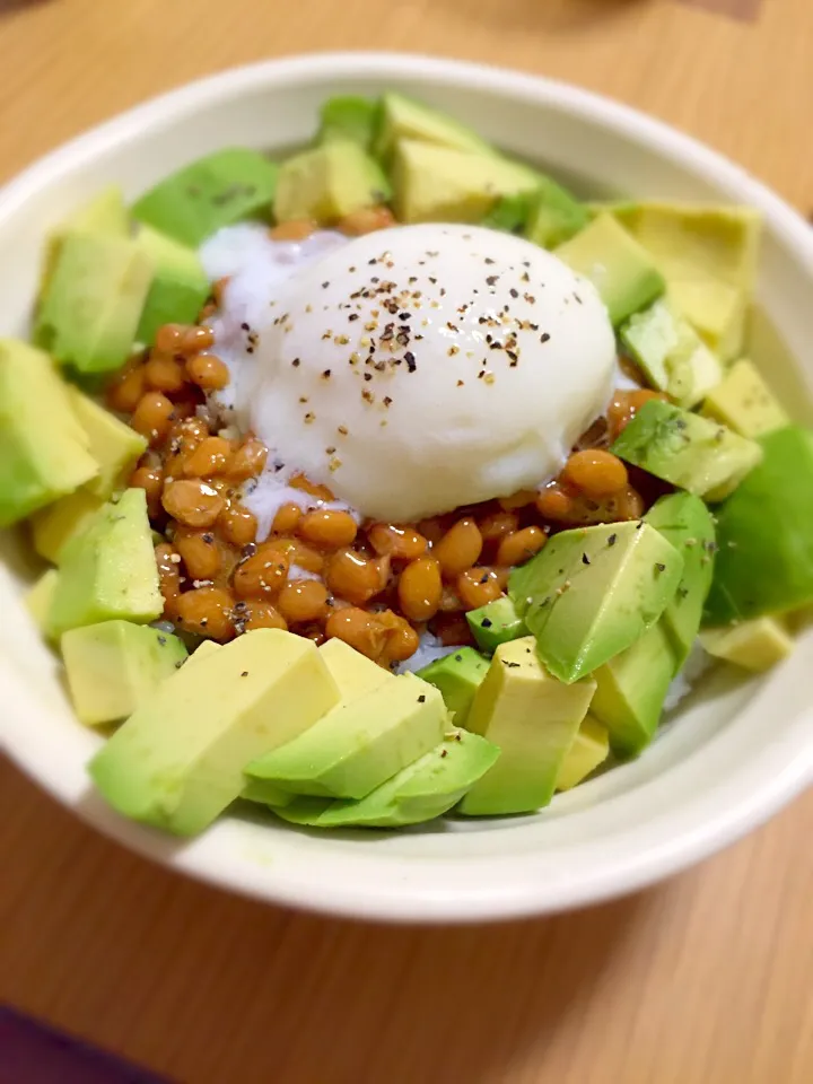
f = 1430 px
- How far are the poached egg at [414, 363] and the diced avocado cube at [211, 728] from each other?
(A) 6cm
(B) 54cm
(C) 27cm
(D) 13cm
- A
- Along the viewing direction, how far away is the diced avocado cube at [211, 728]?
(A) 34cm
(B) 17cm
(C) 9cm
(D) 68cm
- B
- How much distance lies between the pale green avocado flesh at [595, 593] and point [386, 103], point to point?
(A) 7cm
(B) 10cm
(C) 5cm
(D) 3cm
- B
